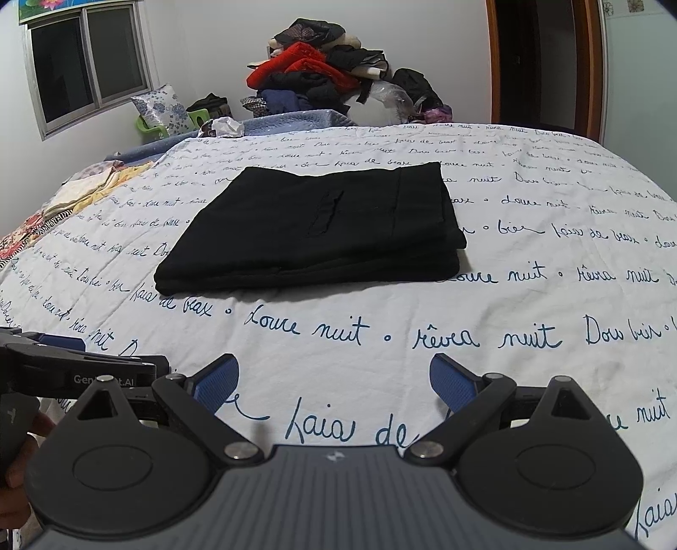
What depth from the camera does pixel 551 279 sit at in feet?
0.71

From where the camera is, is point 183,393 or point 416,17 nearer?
point 183,393

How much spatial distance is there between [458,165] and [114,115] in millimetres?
2638

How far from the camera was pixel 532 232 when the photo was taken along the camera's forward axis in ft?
0.88

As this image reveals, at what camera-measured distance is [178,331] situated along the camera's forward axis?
0.776 feet

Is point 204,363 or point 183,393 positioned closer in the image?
point 183,393

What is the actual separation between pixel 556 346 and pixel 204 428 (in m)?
0.21

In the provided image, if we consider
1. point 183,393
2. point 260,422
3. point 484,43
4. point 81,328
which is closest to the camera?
point 183,393

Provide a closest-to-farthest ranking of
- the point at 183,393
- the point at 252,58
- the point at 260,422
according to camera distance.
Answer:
the point at 183,393 < the point at 260,422 < the point at 252,58

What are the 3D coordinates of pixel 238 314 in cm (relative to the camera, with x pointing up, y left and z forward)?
(-2.4, 7.8, 24.2)

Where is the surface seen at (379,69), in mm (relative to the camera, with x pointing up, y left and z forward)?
(1440, -282, 1759)

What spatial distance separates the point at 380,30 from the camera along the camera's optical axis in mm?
1802

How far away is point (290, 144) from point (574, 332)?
65.2 cm

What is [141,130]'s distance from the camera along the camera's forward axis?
6.443 ft

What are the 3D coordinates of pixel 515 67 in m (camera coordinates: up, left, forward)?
(2.395, -1.958, 2.472)

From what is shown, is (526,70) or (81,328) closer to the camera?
(81,328)

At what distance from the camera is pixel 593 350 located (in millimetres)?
159

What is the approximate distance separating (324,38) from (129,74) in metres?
1.79

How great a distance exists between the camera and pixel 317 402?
174 mm

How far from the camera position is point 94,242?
0.42m

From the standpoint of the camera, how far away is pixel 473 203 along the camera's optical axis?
328 mm

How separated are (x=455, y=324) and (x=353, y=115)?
1.96 m

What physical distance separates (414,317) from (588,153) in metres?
0.58
